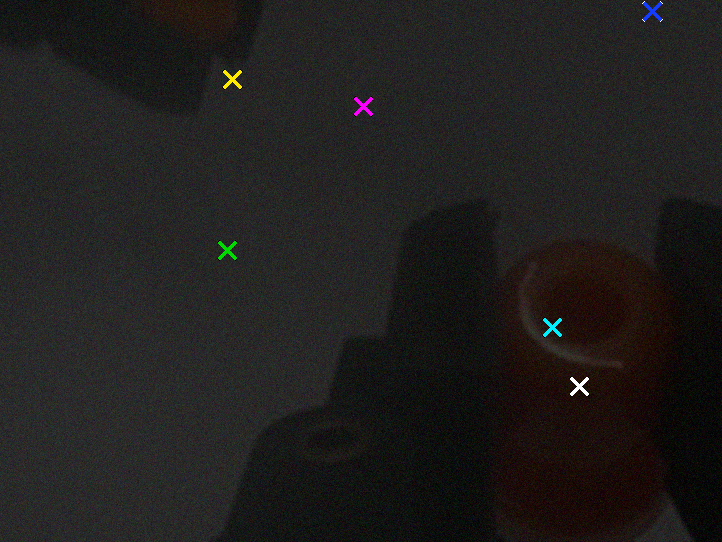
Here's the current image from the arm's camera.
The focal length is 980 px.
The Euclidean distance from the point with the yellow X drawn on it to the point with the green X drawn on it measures 0.122m.
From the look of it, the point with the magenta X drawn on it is 0.384m from the camera.
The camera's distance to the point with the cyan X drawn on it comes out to 0.082m.
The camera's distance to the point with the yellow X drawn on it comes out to 0.423m.
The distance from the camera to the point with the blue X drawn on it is 0.400m.
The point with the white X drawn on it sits 0.080m from the camera.
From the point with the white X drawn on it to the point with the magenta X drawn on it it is 0.313m.
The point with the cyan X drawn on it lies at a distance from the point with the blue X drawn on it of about 0.355m.
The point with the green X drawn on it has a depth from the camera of 0.327m.
